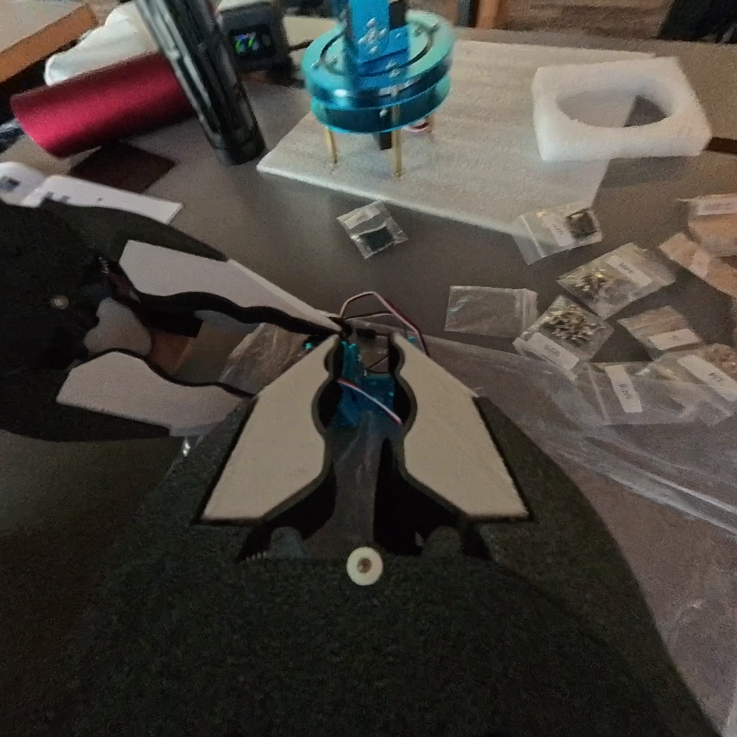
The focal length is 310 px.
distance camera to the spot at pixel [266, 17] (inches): 15.0
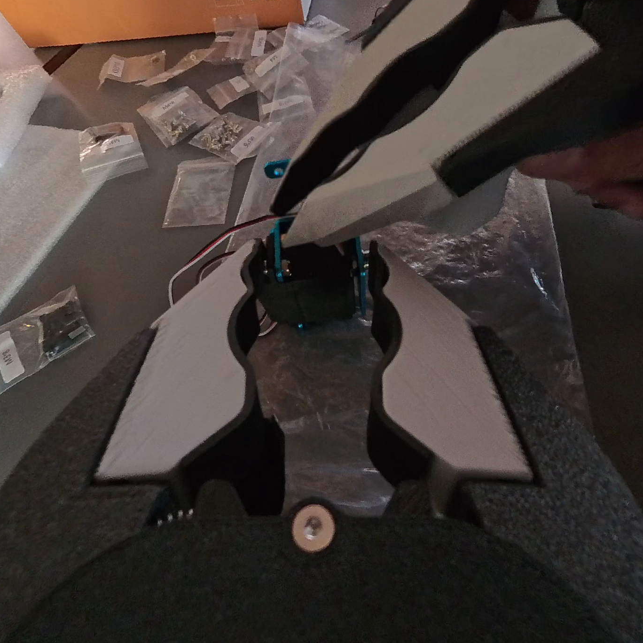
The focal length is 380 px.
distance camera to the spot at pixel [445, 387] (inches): 3.1
